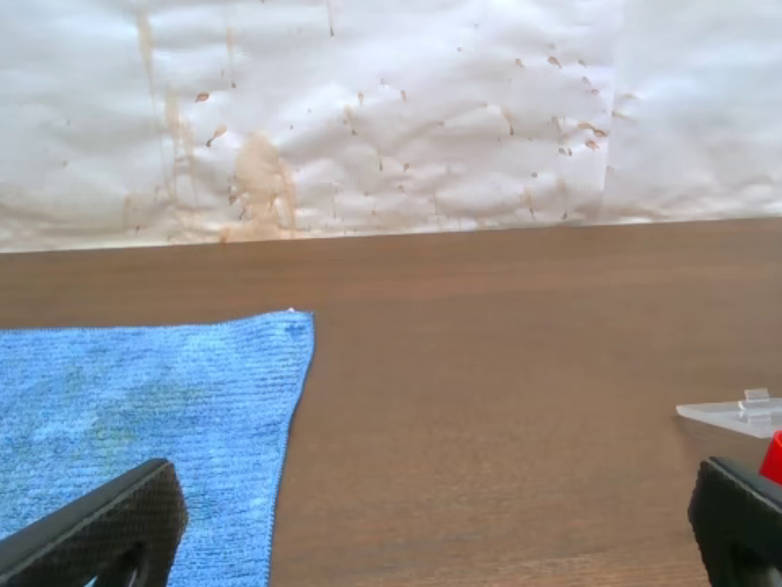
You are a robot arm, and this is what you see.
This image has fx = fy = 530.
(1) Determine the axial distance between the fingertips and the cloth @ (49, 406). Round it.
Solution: around 20 cm
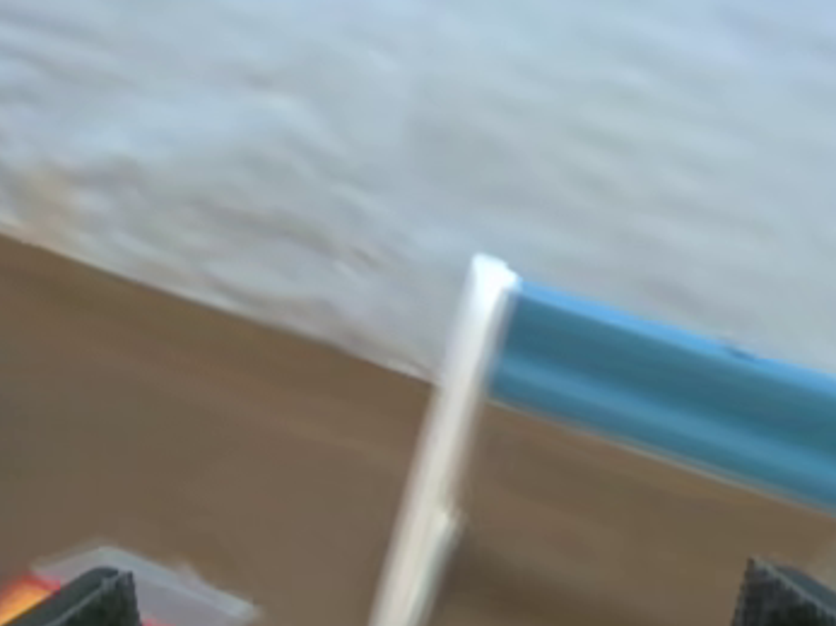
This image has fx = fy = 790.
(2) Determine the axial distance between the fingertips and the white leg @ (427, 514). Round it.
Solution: around 30 cm
